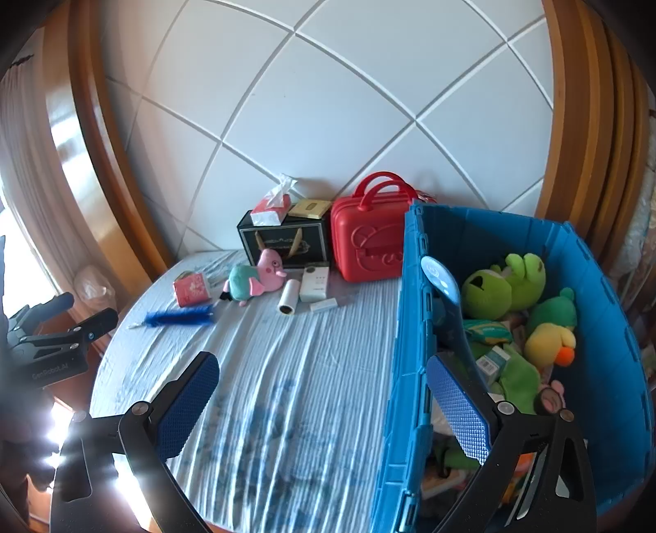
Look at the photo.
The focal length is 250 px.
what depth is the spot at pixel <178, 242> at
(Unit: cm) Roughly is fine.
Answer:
approximately 102 cm
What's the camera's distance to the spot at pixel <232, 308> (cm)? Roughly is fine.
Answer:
approximately 74 cm
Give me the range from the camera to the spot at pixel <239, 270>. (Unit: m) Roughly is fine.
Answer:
approximately 0.73 m
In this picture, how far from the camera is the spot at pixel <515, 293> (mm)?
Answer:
approximately 391 mm
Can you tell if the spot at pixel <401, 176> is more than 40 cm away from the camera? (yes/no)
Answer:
yes
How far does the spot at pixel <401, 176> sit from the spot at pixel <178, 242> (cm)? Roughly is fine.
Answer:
approximately 97 cm
